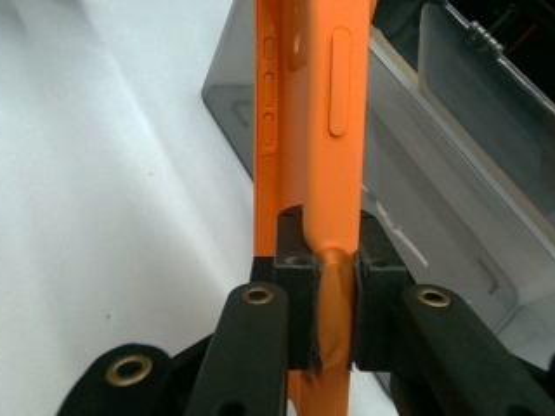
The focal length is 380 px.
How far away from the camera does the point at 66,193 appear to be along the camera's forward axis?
0.162 meters

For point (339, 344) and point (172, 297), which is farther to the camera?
point (172, 297)

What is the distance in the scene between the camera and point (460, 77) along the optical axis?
11.90 inches

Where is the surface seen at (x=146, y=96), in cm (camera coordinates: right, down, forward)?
(-7.5, -6.4, 21.8)

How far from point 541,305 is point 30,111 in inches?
13.69

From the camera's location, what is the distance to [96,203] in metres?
0.165

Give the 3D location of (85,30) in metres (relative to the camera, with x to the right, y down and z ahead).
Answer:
(-0.116, -0.108, 0.229)

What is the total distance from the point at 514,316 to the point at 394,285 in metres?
0.236

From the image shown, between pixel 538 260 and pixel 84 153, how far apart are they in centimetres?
34.6

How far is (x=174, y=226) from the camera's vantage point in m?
0.176

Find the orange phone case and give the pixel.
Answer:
[313, 130]

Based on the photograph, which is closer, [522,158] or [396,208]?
[396,208]

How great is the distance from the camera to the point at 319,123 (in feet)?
0.236

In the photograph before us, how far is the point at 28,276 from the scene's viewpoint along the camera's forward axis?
13.7cm

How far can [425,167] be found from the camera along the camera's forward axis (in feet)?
1.037

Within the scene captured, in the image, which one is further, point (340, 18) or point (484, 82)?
point (484, 82)

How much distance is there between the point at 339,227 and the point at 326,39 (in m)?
0.036

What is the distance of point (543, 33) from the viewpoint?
1346 millimetres
